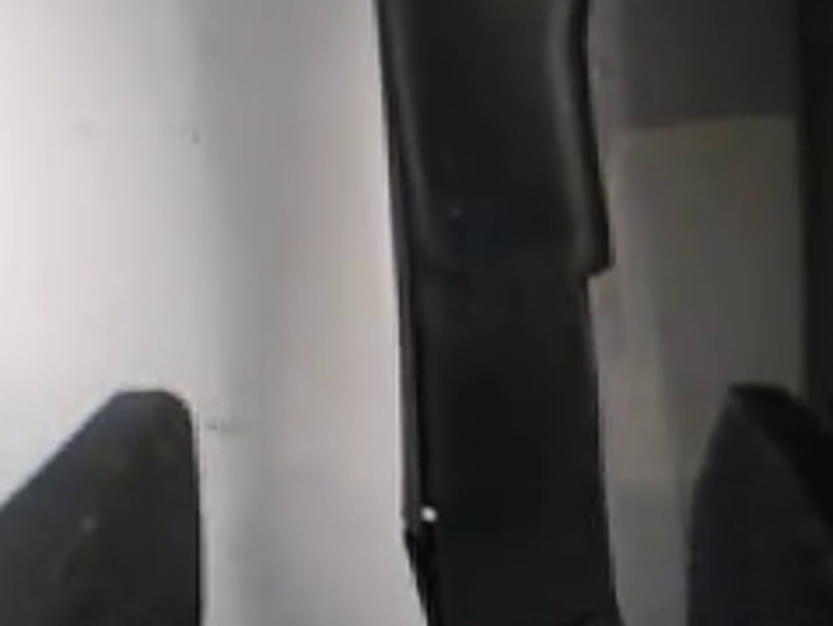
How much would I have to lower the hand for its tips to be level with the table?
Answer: Around 2.4 inches.
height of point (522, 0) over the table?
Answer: Around 1.6 inches.
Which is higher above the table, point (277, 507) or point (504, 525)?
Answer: Point (504, 525).
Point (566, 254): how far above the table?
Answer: Around 1.6 inches.
